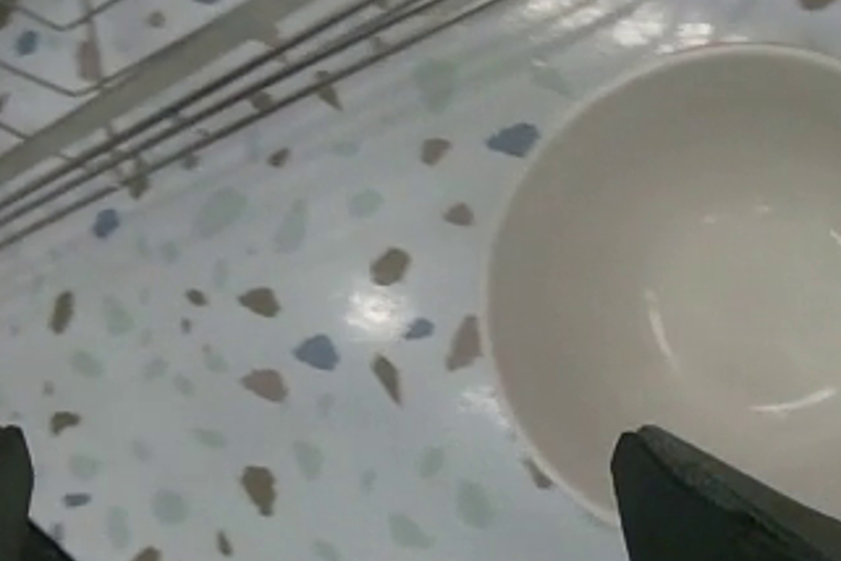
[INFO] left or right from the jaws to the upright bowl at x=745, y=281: Right.
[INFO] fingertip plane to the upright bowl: 11.2 cm.
